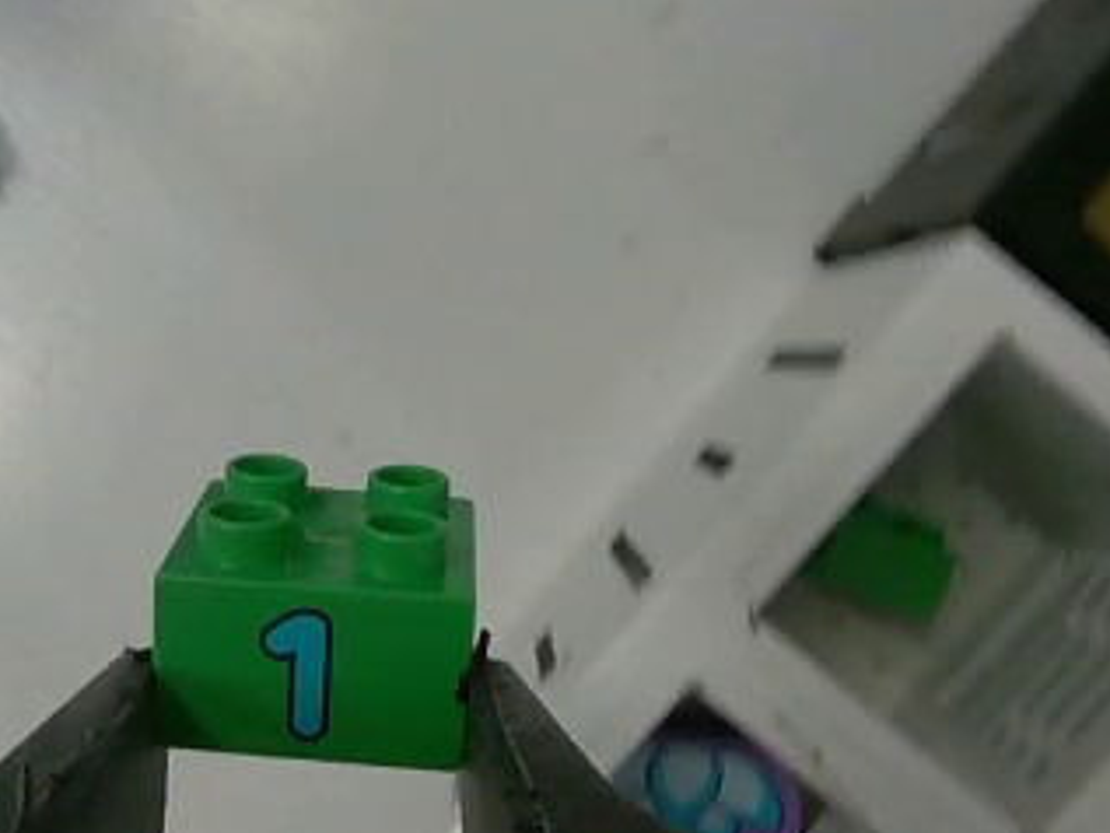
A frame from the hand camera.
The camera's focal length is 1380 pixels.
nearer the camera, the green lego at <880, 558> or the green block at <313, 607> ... the green block
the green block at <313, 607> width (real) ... 1.2 inches
